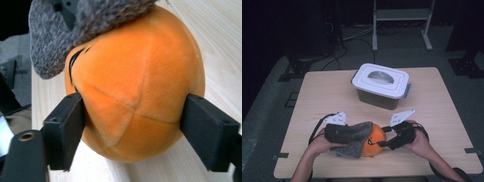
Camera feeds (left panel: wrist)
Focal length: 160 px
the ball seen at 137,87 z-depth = 94 millimetres
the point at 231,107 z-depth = 182 millimetres
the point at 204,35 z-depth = 248 millimetres
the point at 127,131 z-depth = 100 millimetres
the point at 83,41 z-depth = 113 millimetres
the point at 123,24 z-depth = 102 millimetres
